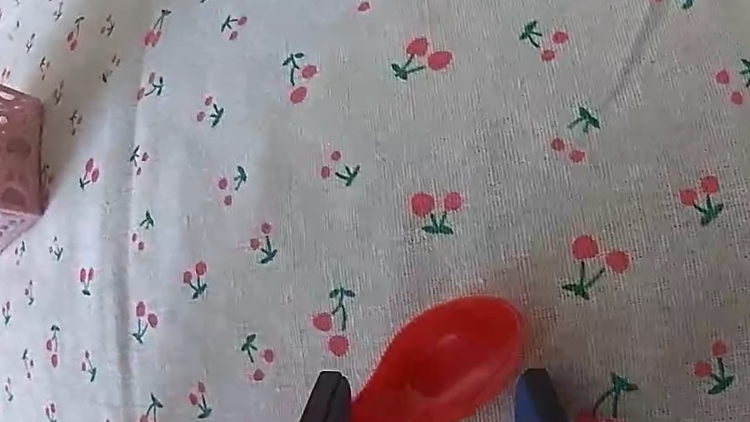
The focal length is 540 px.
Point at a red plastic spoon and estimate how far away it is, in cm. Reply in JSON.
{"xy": [454, 358], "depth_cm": 12.3}
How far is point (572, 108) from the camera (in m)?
0.130
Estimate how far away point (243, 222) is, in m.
0.160
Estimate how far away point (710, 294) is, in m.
0.113
